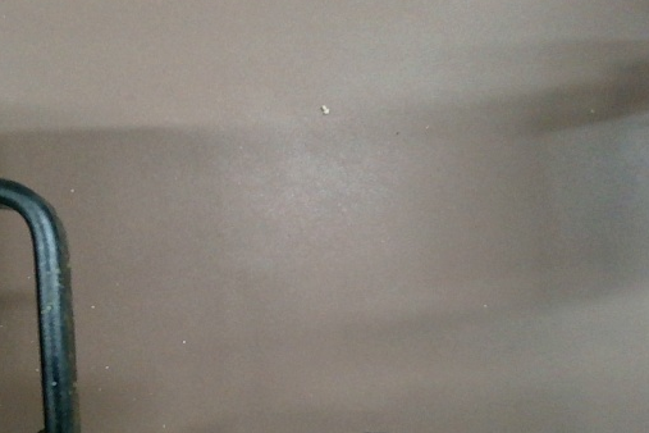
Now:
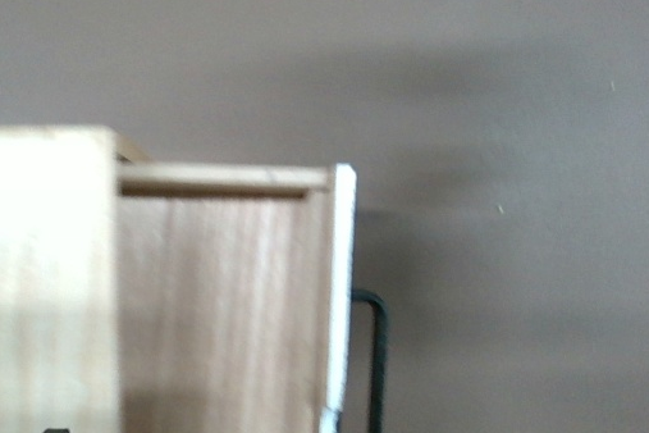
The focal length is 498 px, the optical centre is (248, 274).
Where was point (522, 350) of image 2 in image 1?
[393, 325]
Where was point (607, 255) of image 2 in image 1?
[486, 173]
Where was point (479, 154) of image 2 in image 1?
[289, 36]
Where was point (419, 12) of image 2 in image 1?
out of view
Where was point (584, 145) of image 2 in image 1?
[432, 20]
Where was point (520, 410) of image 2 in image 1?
[403, 418]
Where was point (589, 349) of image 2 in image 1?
[484, 311]
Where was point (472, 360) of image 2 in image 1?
[322, 351]
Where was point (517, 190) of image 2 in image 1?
[351, 87]
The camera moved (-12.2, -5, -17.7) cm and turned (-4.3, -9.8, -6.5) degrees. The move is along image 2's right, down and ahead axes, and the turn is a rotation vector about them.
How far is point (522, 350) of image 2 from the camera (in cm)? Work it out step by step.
Same point in image 1: (393, 325)
Lens distortion: small
Without the rotation = (393, 325) rotated by (4.3, 9.8, 6.5) degrees = (485, 312)
Disparity in y = 312 - 350 = -38 px
Pixels from centre = 312 - 274 = 38 px
Depth = (focal length · move down - pixels from centre · move ahead) / disparity = (498 · (-5) - 38 · (-17.7)) / (-38) = (-2490 - (-672.6)) / (-38) = -1817.4 / (-38) = 47.8 cm
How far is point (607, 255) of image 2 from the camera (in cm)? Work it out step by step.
Same point in image 1: (486, 173)
Lens distortion: small
Without the rotation = (486, 173) rotated by (4.3, 9.8, 6.5) degrees = (621, 157)
Disparity in y = 157 - 255 = -98 px
Pixels from centre = 157 - 274 = -117 px
Depth = (focal length · move down - pixels from centre · move ahead) / disparity = (498 · (-5) - (-117) · (-17.7)) / (-98) = (-2490 - 2070.9) / (-98) = -4560.9 / (-98) = 46.5 cm
